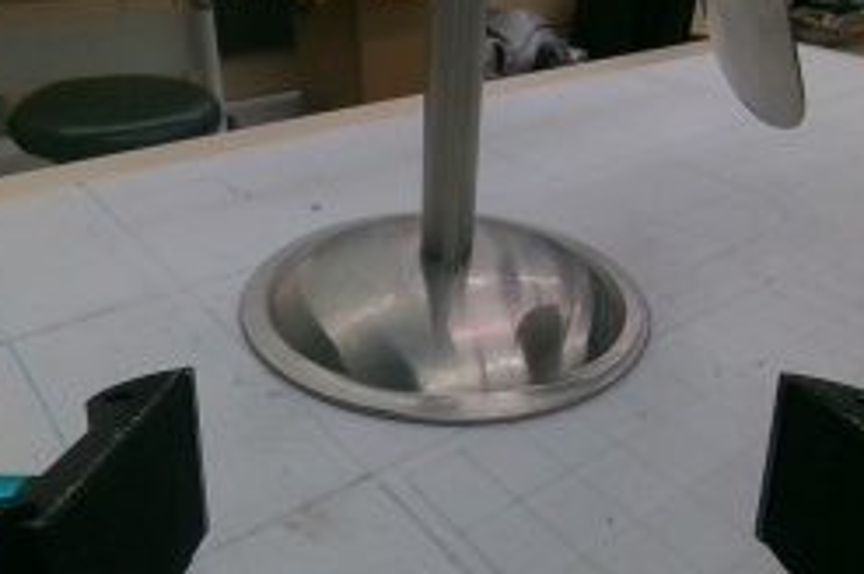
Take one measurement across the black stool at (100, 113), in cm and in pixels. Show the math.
True size ≈ 29.2 cm
Edges: (8, 132), (208, 93)
Apparent size = √((208 - 8)² + (132 - 93)²) = 204 px
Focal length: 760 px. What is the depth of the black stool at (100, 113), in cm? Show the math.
Depth = focal length · true size / apparent size = 760 · 29.2 / 204 = 108.8 cm
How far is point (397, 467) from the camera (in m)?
0.213
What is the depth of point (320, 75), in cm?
229.6
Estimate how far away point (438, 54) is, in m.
0.239
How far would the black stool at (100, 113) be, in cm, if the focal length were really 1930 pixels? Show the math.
Depth = focal length · true size / apparent size = 1930 · 29.2 / 204 = 276.3 cm
